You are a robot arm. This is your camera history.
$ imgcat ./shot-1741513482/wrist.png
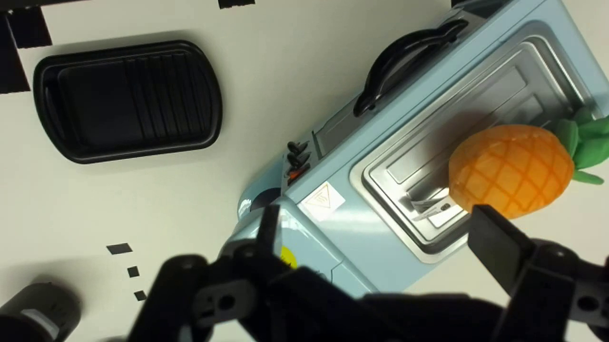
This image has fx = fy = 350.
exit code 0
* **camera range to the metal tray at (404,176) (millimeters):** 360
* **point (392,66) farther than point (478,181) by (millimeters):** 46
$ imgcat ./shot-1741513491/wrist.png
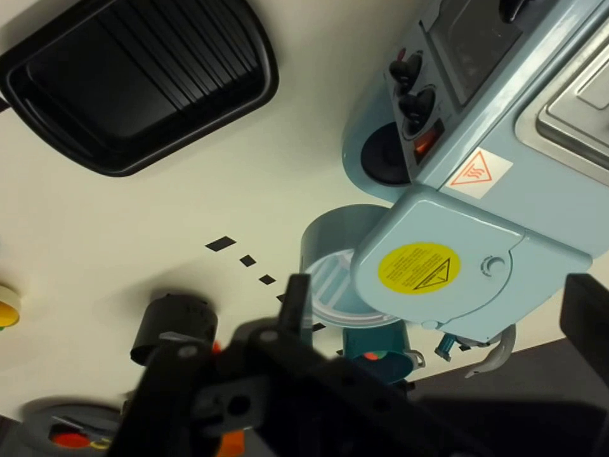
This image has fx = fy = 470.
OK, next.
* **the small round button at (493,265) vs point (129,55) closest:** small round button at (493,265)
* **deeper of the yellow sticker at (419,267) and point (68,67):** point (68,67)
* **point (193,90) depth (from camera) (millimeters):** 476
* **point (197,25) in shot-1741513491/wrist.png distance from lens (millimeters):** 432
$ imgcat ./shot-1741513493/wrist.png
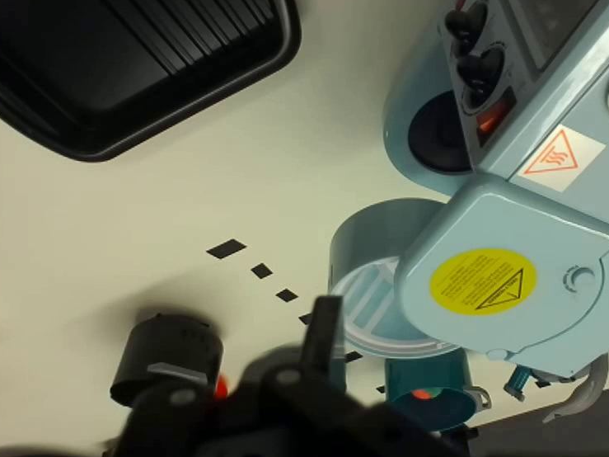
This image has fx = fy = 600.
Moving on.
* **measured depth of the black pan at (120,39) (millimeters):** 483
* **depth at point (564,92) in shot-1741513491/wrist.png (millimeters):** 264
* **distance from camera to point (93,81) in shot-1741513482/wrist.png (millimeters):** 501
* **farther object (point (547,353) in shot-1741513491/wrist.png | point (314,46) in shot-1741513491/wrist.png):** point (547,353) in shot-1741513491/wrist.png
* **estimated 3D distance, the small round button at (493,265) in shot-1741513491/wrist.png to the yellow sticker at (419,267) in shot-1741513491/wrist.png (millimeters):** 57
